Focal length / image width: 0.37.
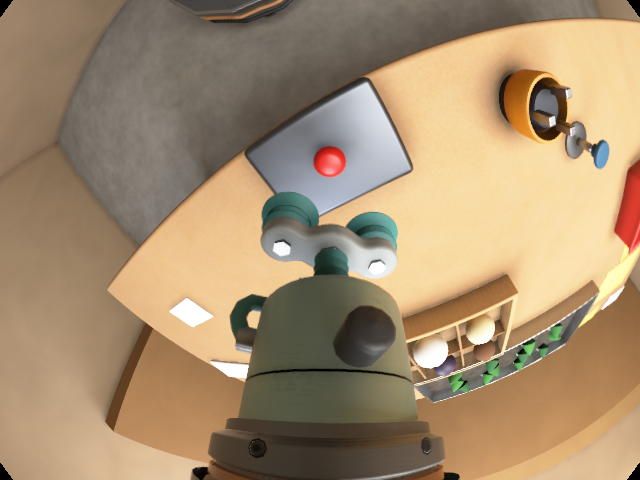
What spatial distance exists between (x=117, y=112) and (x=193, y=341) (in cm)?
130.3

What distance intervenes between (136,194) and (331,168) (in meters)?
1.536

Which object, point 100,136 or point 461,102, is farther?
point 100,136

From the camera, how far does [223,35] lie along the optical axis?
0.676 metres

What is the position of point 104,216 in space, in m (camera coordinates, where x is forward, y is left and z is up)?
(1.221, 1.604, 0.175)

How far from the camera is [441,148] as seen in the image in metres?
0.251

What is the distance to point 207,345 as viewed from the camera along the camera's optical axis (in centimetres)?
61.8

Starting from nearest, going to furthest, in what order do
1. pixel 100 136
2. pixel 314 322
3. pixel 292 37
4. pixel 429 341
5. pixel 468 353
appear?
pixel 314 322
pixel 429 341
pixel 468 353
pixel 292 37
pixel 100 136

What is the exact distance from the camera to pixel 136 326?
3.903 feet

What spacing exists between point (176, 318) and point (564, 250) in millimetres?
1006

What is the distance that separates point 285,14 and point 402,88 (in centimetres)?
88.8

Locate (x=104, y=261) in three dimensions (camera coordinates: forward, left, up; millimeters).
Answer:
(1135, 1490, -149)

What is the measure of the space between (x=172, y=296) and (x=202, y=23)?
1111 millimetres

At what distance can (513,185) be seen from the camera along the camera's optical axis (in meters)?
0.267

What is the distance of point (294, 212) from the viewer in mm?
113

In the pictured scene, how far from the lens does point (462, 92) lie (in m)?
0.203

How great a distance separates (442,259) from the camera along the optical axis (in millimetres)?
362

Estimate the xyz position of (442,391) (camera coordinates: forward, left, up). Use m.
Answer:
(0.876, -0.602, -0.744)

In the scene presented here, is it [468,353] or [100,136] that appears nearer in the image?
[468,353]

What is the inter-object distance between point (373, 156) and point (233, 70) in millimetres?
952

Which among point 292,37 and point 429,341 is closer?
point 429,341

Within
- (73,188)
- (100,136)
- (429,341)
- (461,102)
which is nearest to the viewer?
(461,102)

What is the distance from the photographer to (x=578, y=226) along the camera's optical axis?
29.4 centimetres
